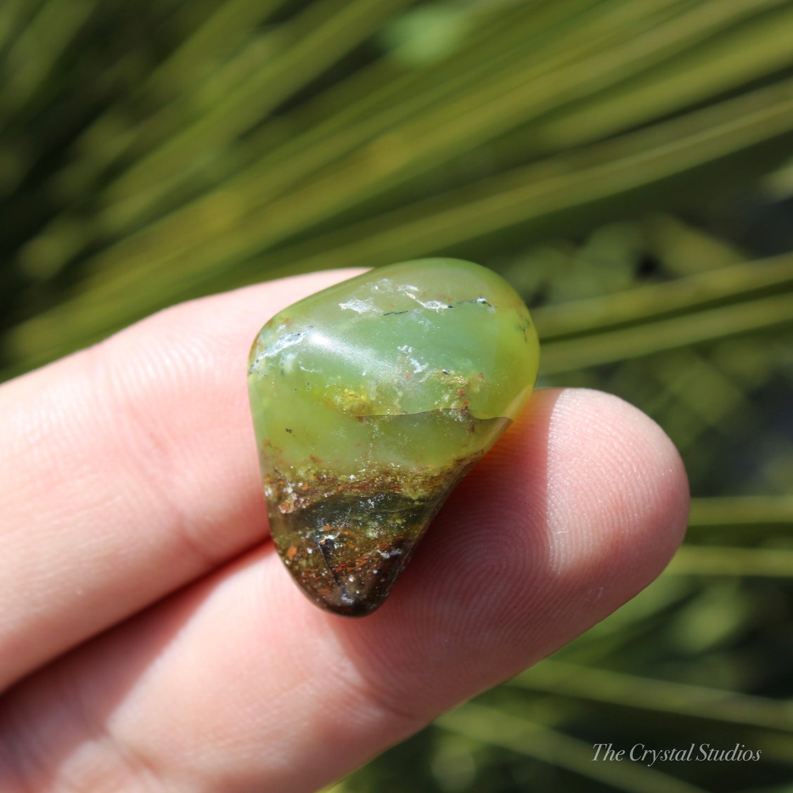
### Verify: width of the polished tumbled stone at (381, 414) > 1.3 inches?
No.

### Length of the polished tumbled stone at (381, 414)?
1.0 inches.

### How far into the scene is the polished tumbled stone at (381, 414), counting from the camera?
3.2 inches.

